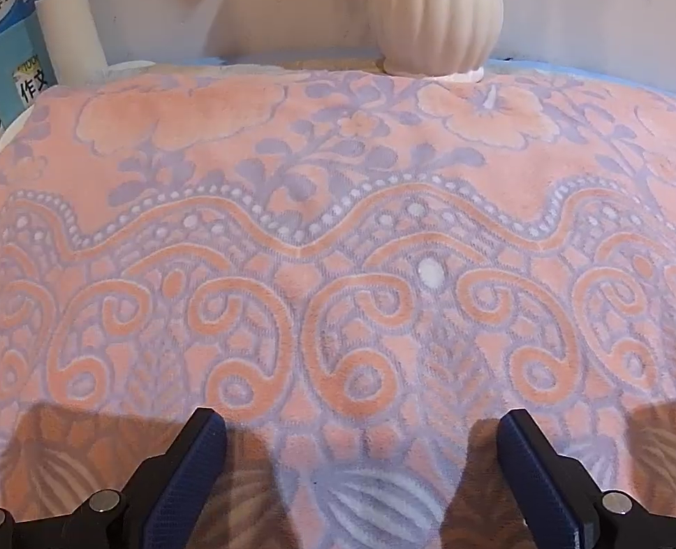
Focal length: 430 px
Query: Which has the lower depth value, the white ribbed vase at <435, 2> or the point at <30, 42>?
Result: white ribbed vase at <435, 2>
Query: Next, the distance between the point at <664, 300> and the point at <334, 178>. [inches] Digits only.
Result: 6.1
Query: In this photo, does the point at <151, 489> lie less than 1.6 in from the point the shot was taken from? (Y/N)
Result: N.
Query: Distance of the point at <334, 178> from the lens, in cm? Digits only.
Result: 19.4
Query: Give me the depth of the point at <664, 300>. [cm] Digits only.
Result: 13.9
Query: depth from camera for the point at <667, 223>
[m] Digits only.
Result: 0.170
